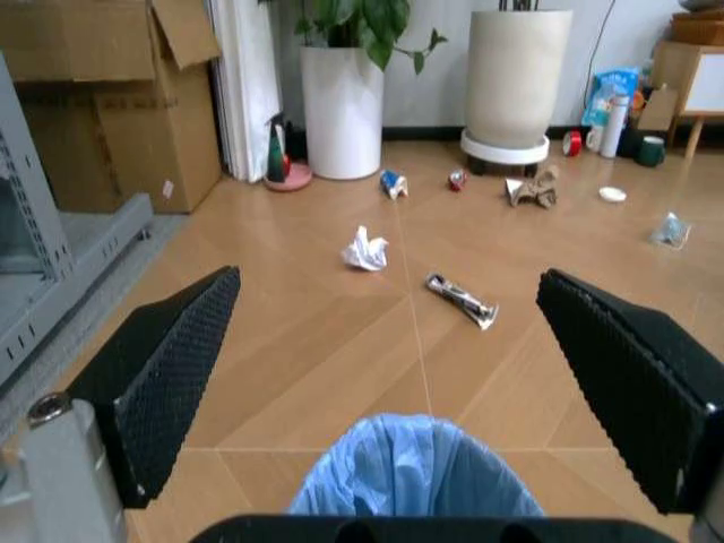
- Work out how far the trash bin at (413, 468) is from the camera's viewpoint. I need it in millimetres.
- 379 mm
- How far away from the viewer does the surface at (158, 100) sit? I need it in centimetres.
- 123.8 cm
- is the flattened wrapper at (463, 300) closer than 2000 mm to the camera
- yes
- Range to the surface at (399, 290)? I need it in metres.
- 1.024 m
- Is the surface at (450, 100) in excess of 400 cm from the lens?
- no
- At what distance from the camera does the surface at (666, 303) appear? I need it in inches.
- 38.0 in
